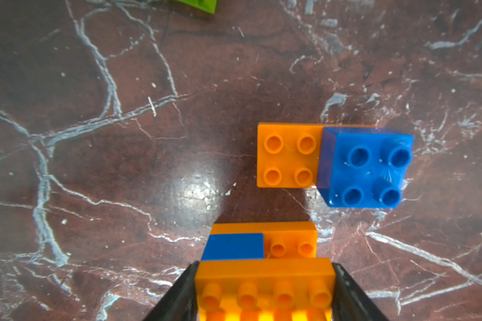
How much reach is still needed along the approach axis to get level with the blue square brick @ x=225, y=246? That'd be 1.1 centimetres.
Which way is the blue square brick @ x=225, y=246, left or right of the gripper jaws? Easy: left.
